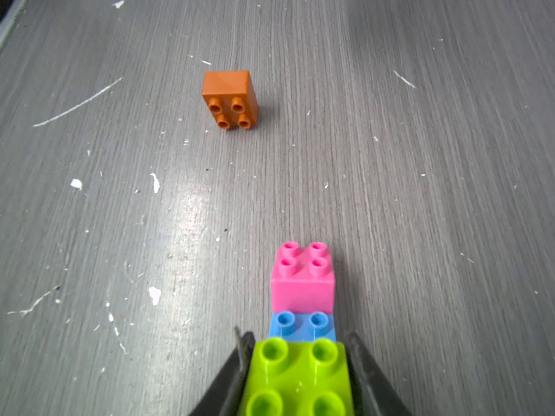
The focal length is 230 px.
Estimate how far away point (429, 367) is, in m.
0.13
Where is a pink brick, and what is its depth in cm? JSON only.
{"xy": [301, 279], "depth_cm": 10.7}
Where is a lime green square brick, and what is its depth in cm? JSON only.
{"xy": [299, 374], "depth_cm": 7.0}
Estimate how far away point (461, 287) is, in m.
0.14
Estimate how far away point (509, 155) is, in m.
0.17
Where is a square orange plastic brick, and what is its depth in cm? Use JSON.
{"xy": [228, 93], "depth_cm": 15.8}
